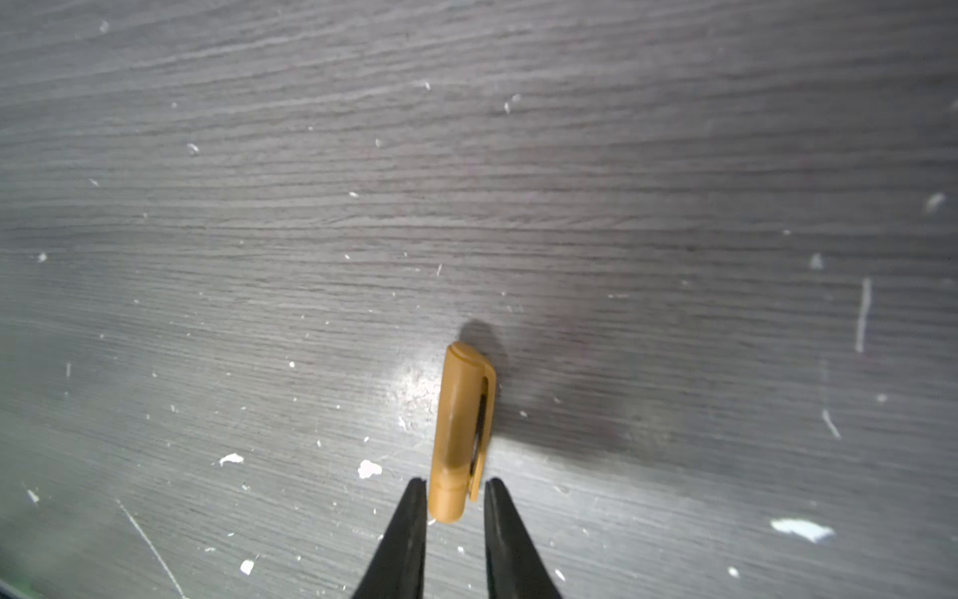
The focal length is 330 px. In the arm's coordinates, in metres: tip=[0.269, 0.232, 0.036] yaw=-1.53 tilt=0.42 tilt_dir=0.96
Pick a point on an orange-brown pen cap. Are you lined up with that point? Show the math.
Orange-brown pen cap: at (467, 392)
Where the gripper would land: (466, 468)
Gap right in the image ~ 0.000 m
Gap up in the image ~ 0.024 m
Image right, in the arm's axes = (cos(yaw), sin(yaw)) = (cos(-1.53), sin(-1.53)) = (0.041, -0.999)
Image up, in the arm's axes = (-sin(yaw), cos(yaw)) = (0.999, 0.041)
Move = gap right * image right + gap up * image up = 0.000 * (0.041, -0.999) + 0.024 * (0.999, 0.041) = (0.024, 0.001) m
Goal = tip + move = (0.269, 0.232) + (0.024, 0.001) = (0.293, 0.233) m
Distance to move = sqrt(0.024**2 + 0.001**2) = 0.024 m
Lined up (within 0.02 m)? 0.024 >= 0.02, so no
